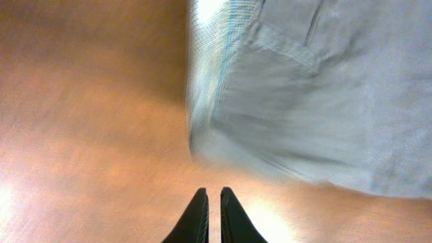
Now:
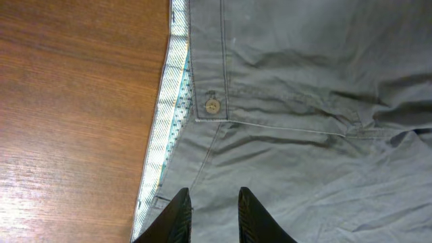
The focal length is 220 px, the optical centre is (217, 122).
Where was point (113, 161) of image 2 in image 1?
[109, 205]
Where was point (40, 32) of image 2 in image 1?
[28, 38]
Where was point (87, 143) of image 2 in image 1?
[77, 182]
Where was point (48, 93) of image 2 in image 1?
[30, 115]
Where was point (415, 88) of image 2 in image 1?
out of view
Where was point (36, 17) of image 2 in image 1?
[26, 18]
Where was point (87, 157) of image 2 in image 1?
[75, 201]
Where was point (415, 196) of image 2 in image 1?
out of view
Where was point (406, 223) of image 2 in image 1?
out of view
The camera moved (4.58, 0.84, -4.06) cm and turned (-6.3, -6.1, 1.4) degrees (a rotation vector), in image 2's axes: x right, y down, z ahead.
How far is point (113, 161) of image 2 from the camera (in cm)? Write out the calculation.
Same point in image 1: (109, 205)
Lens distortion: small
Without the rotation = (109, 205) rotated by (6.3, 6.1, -1.4) degrees = (141, 178)
Disparity in x = 141 − 113 = 28 px
Pixels from centre = 141 − 217 = -76 px
Depth = (focal length × move right − pixels from centre × move ahead) / disparity = (220 × 4.58 − (-76) × (-4.06)) / 28 = (1007.6 − 308.56) / 28 = 699.04 / 28 = 25.0 cm
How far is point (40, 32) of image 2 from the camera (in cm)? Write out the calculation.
Same point in image 1: (28, 38)
Lens distortion: small
Without the rotation = (28, 38) rotated by (6.3, 6.1, -1.4) degrees = (56, 22)
Disparity in x = 56 − 40 = 16 px
Pixels from centre = 56 − 217 = -161 px
Depth = (focal length × move right − pixels from centre × move ahead) / disparity = (220 × 4.58 − (-161) × (-4.06)) / 16 = (1007.6 − 653.66) / 16 = 353.94 / 16 = 22.1 cm
